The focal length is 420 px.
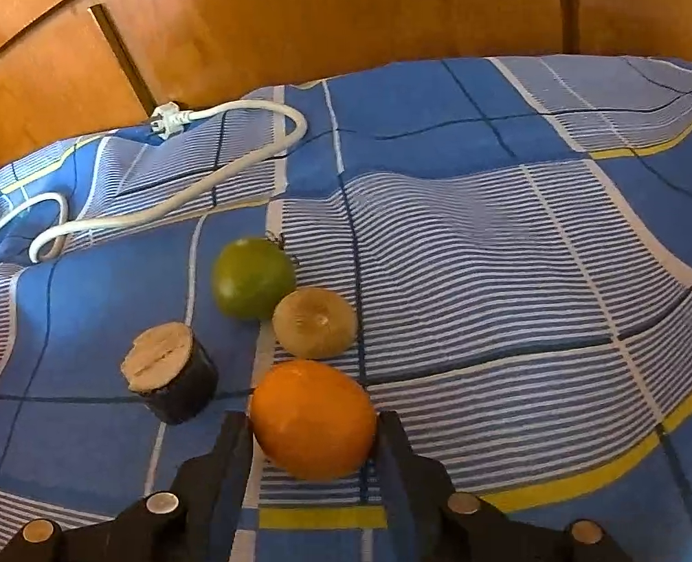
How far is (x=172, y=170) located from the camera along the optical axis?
0.256 meters

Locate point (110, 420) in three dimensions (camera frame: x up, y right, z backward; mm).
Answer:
(-57, -97, -148)

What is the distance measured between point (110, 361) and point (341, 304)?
112mm

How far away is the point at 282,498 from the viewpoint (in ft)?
0.385

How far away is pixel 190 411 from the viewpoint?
0.142m

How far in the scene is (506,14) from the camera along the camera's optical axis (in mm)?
294

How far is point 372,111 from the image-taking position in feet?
0.856

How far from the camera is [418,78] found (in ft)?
0.918

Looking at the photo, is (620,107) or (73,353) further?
(620,107)

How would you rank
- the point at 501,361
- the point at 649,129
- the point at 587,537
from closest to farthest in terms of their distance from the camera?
the point at 587,537 < the point at 501,361 < the point at 649,129

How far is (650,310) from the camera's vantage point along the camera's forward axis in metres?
0.131

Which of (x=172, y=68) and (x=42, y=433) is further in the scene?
(x=172, y=68)

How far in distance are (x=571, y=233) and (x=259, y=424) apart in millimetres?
149

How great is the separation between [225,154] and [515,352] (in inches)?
8.33

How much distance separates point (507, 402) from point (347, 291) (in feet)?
0.252

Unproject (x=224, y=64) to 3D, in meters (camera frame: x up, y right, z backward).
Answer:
(0.188, -0.100, -0.319)

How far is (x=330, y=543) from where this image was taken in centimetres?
10.5

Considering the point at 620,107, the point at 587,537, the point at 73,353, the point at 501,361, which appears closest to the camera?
the point at 587,537

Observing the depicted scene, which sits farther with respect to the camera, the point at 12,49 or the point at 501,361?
the point at 12,49

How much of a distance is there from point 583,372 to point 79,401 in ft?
0.680

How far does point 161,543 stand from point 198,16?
360mm

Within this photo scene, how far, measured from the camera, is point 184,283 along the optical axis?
0.189 meters

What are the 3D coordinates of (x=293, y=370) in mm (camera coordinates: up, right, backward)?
(-24, -14, -113)
